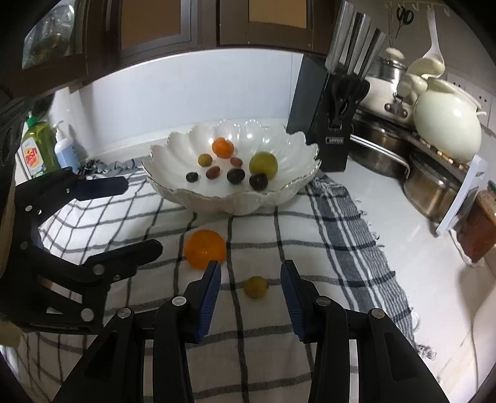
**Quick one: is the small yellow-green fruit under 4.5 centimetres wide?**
Yes.

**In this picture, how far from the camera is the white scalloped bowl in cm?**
34.2

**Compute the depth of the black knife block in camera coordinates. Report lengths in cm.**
30.5

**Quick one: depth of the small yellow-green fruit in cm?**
17.1

